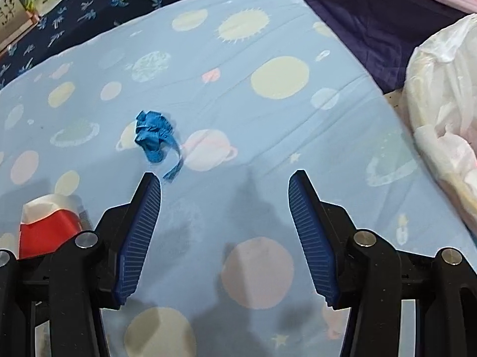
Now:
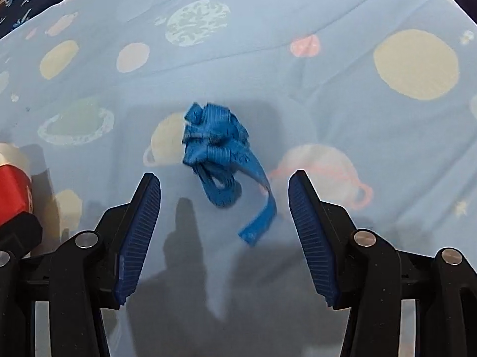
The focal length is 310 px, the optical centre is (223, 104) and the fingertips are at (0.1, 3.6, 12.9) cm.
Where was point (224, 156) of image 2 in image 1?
[156, 136]
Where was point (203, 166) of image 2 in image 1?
[145, 142]
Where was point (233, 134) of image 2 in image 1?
[162, 126]
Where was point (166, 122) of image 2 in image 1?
[129, 126]
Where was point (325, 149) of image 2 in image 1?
[212, 131]
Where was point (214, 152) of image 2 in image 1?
[151, 134]
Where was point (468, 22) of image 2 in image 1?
[332, 43]
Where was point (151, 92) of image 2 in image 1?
[121, 110]
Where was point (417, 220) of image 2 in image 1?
[263, 164]
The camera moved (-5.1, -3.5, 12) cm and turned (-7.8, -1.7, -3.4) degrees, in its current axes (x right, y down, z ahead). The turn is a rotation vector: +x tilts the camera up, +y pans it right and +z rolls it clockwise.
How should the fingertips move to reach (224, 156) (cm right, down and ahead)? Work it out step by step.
Same point in image 1: (156, 136)
Lens distortion: small
Corrected for the turn = (156, 136) rotated by (7.8, 1.7, 3.4) degrees = (165, 90)
Disparity in y = 90 - 156 = -66 px
Pixels from centre = 90 - 104 = -14 px
Depth = (focal length * move down - pixels from centre * move ahead) / disparity = (310 * (-3.5) - (-14) * 12) / (-66) = (-1085 - (-168)) / (-66) = -917 / (-66) = 13.9 cm
Right of the camera = (x - centre x) * depth / focal length = (224 - 223) * 13.9 / 310 = 0.0 cm
Down from the camera = (y - centre y) * depth / focal length = (156 - 104) * 13.9 / 310 = 2.3 cm
From the fingertips = (right, down, depth) - fingertips = (0.0, 2.3, 13.9) - (0.1, 3.6, 12.9) = (-0.1, -1.3, 1.0) cm
Is that point where the fingertips would close? maybe
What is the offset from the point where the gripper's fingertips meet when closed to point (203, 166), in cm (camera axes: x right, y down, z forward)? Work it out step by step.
Same point in image 1: (145, 142)
Lens distortion: small
Corrected for the turn = (145, 142) rotated by (7.8, 1.7, 3.4) degrees = (154, 95)
Disparity in y = 95 - 166 = -71 px
Pixels from centre = 95 - 104 = -9 px
Depth = (focal length * move down - pixels from centre * move ahead) / disparity = (310 * (-3.5) - (-9) * 12) / (-71) = (-1085 - (-108)) / (-71) = -977 / (-71) = 13.8 cm
Right of the camera = (x - centre x) * depth / focal length = (203 - 223) * 13.8 / 310 = -0.9 cm
Down from the camera = (y - centre y) * depth / focal length = (166 - 104) * 13.8 / 310 = 2.8 cm
From the fingertips = (right, down, depth) - fingertips = (-0.9, 2.8, 13.8) - (0.1, 3.6, 12.9) = (-1.0, -0.8, 0.9) cm
Is that point where the fingertips would close? maybe
